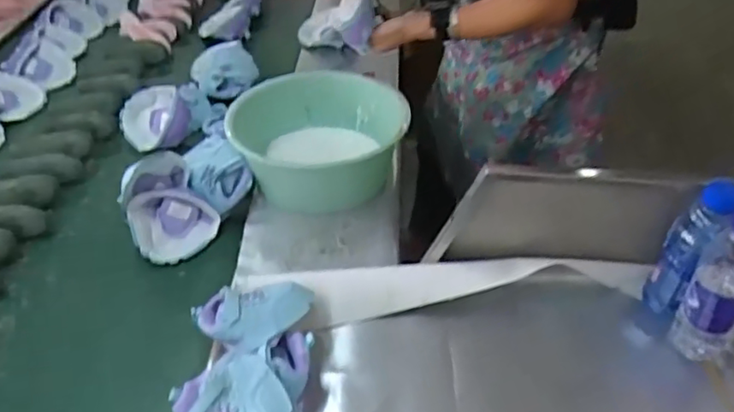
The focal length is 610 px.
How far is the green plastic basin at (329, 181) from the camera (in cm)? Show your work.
Edge pixels: (224, 124), (409, 124)
Physical size ≈ 32.5 cm
Apparent size = 409 - 224 = 185 px
Depth = focal length × physical size / apparent size = 610 × 32.5 / 185 = 107.2 cm
